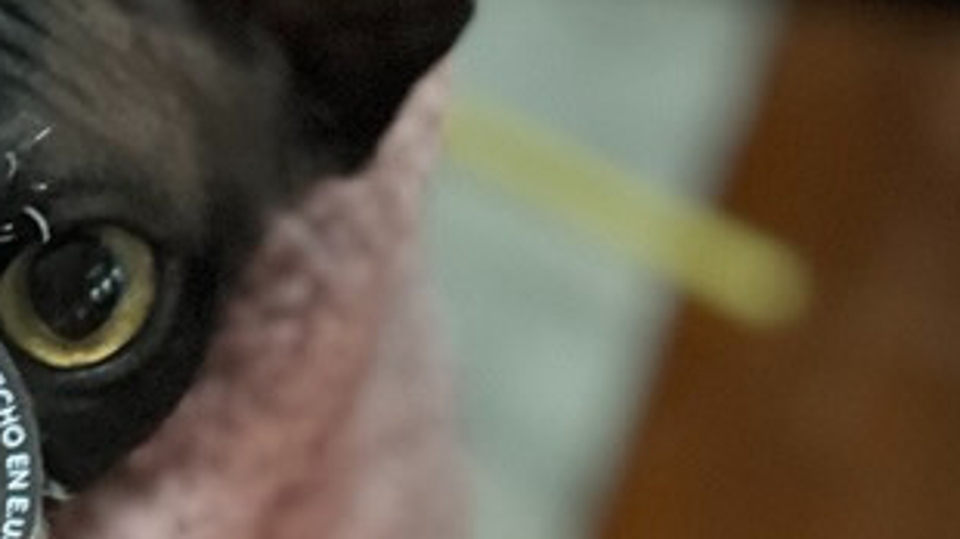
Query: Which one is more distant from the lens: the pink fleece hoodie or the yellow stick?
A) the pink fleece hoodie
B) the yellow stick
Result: B)
